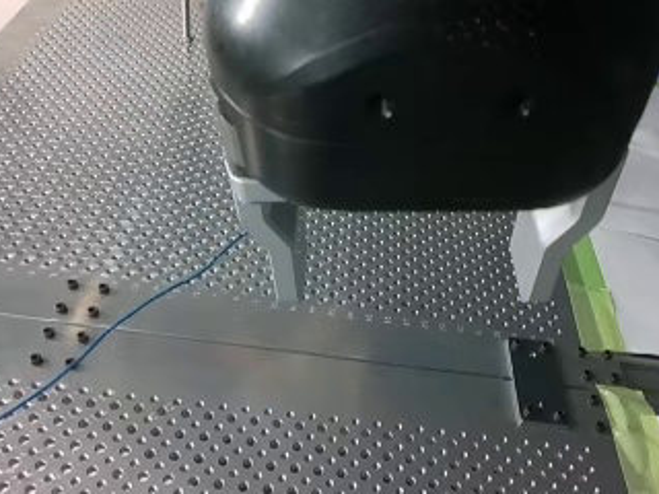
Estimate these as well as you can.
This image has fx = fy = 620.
| deeper of the point at column 493, row 466 and the point at column 124, row 206 | point at column 124, row 206 |
| the point at column 204, row 379 depth value (centimeters) | 57.7 |
| the point at column 390, row 243 vs the point at column 462, row 464 depth delta (centimeters) | 18.9 |
| depth of the point at column 581, row 425 (centimeters) | 59.1 |
| the point at column 254, row 285 range from camera (centimeters) | 66.5 |
| spatial distance the point at column 390, row 243 to the point at column 493, row 466 (centimeters) | 28.5 |
